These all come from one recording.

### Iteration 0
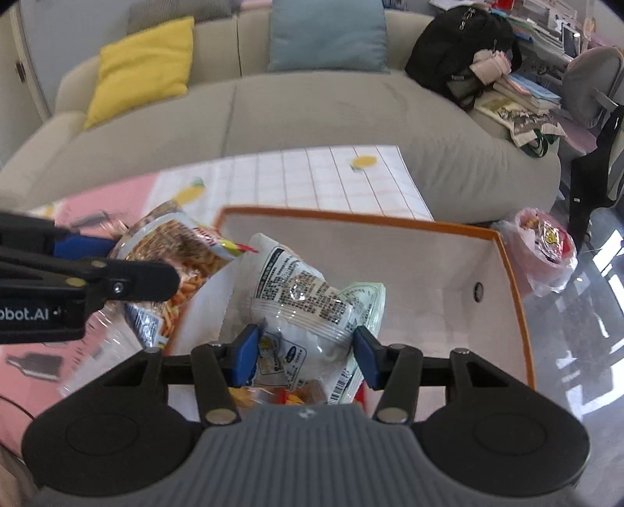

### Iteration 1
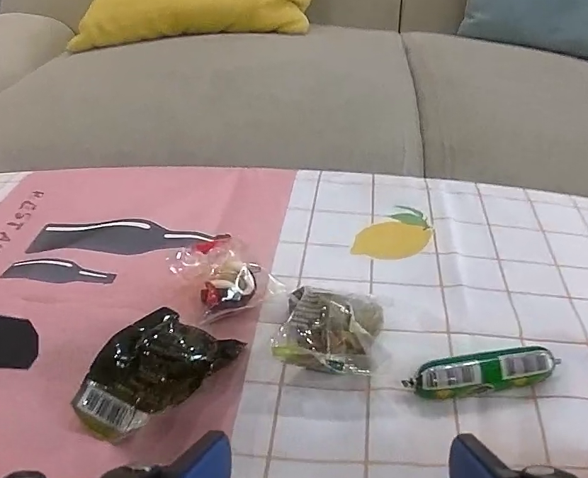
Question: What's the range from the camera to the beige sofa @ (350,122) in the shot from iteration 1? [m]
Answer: Maybe 0.598 m.

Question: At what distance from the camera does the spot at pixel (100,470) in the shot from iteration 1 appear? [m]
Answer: Maybe 0.245 m.

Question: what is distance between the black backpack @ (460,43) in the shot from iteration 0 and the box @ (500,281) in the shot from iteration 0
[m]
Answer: About 0.876 m.

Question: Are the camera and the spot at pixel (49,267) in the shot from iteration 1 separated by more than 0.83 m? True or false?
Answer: False.

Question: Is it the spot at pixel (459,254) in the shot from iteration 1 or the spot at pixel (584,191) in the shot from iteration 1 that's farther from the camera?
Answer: the spot at pixel (584,191) in the shot from iteration 1

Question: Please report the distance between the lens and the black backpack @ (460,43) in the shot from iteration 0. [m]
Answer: Roughly 0.642 m.

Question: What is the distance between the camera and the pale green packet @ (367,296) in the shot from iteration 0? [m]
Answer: Approximately 0.146 m.

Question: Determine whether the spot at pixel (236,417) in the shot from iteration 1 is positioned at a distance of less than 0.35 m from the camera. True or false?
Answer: True.

